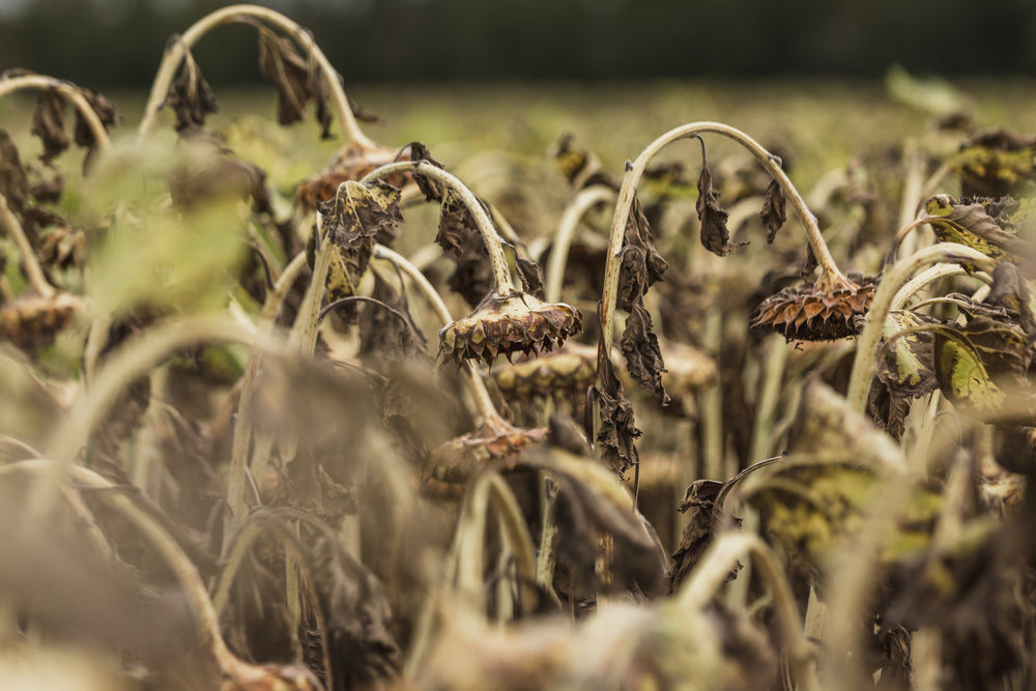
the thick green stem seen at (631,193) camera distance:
1.5 m
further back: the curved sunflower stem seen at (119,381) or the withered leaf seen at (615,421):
The withered leaf
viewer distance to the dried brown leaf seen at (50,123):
2.0 m
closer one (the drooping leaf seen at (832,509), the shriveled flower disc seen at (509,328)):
The drooping leaf
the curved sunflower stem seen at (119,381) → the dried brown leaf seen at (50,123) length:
1.0 m
